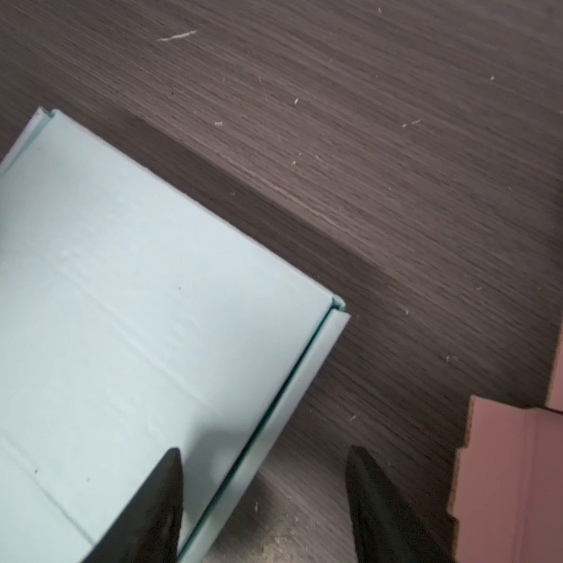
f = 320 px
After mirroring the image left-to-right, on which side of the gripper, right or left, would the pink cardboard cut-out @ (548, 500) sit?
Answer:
left
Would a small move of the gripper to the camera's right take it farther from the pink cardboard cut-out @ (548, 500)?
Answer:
no
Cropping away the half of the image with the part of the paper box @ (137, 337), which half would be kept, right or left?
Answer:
right
